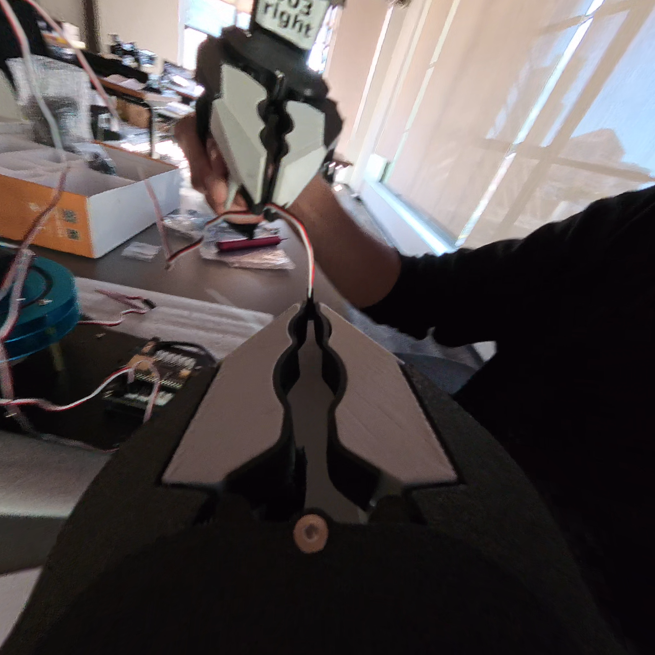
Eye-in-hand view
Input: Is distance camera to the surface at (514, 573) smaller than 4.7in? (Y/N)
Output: Y
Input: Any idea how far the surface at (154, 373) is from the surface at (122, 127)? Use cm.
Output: ~598cm
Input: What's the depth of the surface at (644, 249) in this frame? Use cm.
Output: ~28cm
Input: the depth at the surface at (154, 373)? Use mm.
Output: ~253mm
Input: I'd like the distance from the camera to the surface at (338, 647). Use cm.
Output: ~4cm
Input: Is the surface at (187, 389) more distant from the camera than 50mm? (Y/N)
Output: Y
